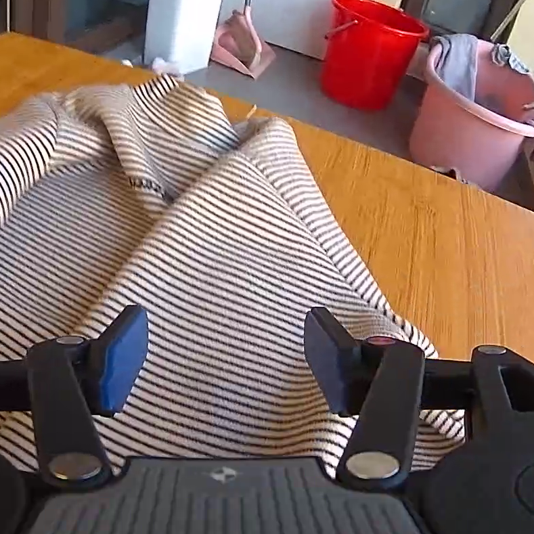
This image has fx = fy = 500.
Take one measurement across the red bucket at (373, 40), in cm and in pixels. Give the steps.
Physical size ≈ 28.3 cm
Edges: (327, 42), (408, 68)
Size in the image = √((408 − 327)² + (68 − 42)²) = 85 px
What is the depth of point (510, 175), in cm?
141.0
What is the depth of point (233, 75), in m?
1.685
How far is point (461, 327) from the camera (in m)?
0.259
